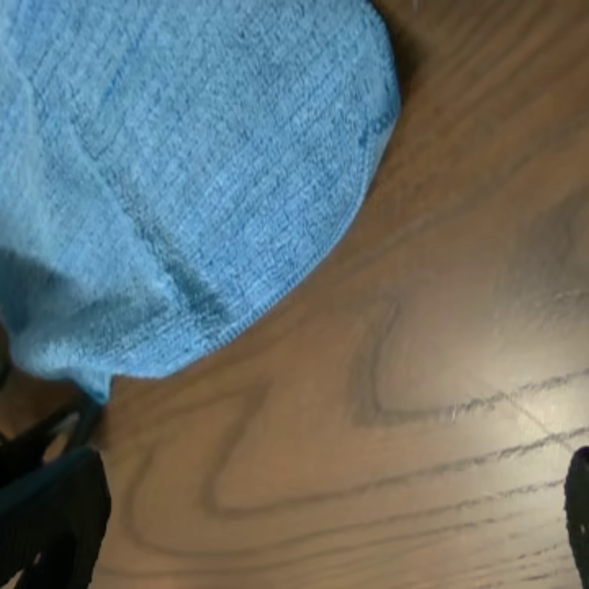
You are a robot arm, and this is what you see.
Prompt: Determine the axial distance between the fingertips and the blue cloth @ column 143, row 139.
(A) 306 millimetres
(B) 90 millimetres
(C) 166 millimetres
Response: C

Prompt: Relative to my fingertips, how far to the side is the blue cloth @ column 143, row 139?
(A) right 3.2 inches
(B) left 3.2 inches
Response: B

